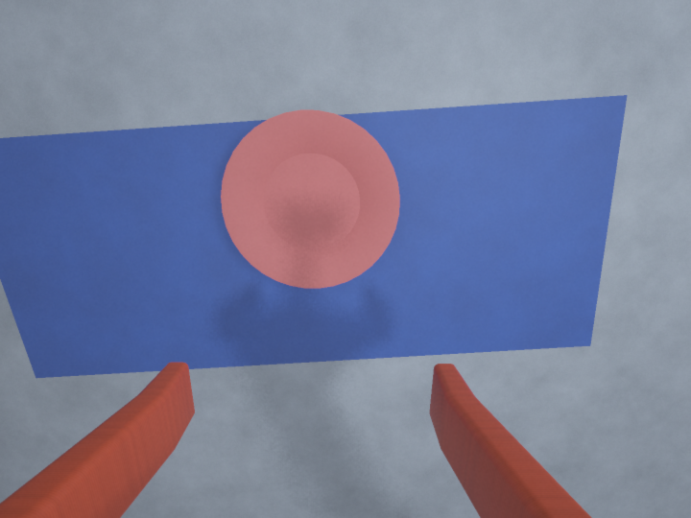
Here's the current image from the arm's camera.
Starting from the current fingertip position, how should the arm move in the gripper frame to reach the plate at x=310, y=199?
The move is 18 mm to the left, 29 mm up and 219 mm forward.
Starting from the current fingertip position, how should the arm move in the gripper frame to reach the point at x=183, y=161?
The move is 125 mm to the left, 60 mm up and 224 mm forward.
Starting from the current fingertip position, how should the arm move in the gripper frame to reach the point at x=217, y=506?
The move is 137 mm to the left, 330 mm down and 218 mm forward.
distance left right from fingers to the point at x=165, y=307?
Roughly 160 mm to the left for the point at x=165, y=307.
